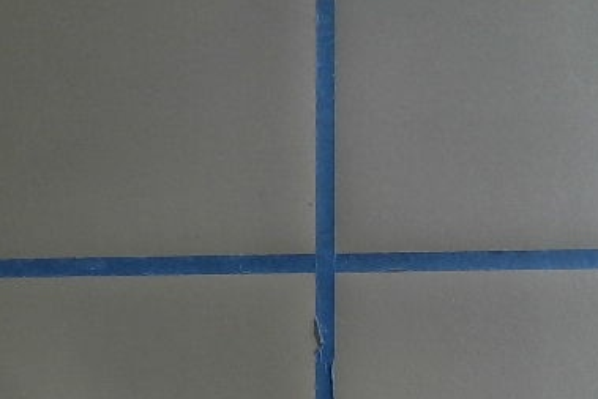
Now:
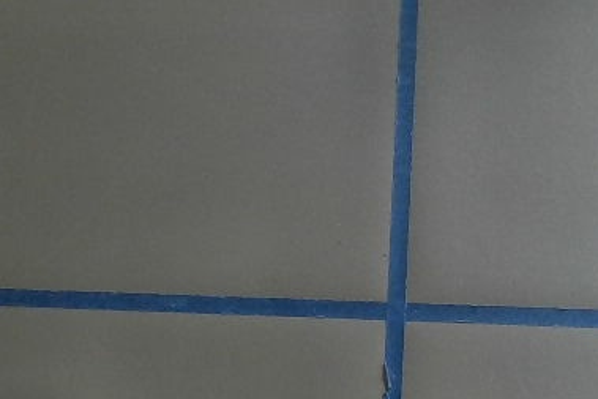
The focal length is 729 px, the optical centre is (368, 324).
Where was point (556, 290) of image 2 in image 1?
[490, 232]
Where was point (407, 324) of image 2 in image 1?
[337, 275]
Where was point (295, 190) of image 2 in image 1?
[214, 140]
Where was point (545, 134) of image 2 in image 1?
[473, 69]
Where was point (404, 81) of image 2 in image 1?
[323, 19]
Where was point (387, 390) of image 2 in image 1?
[319, 345]
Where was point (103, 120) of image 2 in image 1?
[8, 77]
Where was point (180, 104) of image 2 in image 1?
[88, 56]
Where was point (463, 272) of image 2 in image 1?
[392, 217]
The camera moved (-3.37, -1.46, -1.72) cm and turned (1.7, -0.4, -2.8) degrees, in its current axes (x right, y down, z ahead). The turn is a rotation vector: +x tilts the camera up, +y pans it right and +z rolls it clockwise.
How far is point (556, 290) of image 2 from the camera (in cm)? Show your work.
Same point in image 1: (490, 232)
Lens distortion: small
With the camera's turn undone = (490, 232) rotated by (-1.7, 0.4, 2.8) degrees = (499, 260)
Shift in x = 499 - 556 = -57 px
Pixels from centre = 499 - 368 = 131 px
Depth = (focal length * move right - pixels from centre * move ahead) / shift = (729 * (-3.37) - 131 * (-1.72)) / (-57) = (-2456.73 - (-225.32)) / (-57) = -2231.41 / (-57) = 39.1 cm
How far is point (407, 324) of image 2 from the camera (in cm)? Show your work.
Same point in image 1: (337, 275)
Lens distortion: small
With the camera's turn undone = (337, 275) rotated by (-1.7, 0.4, 2.8) degrees = (344, 295)
Shift in x = 344 - 407 = -63 px
Pixels from centre = 344 - 368 = -24 px
Depth = (focal length * move right - pixels from centre * move ahead) / shift = (729 * (-3.37) - (-24) * (-1.72)) / (-63) = (-2456.73 - 41.28) / (-63) = -2498.01 / (-63) = 39.7 cm
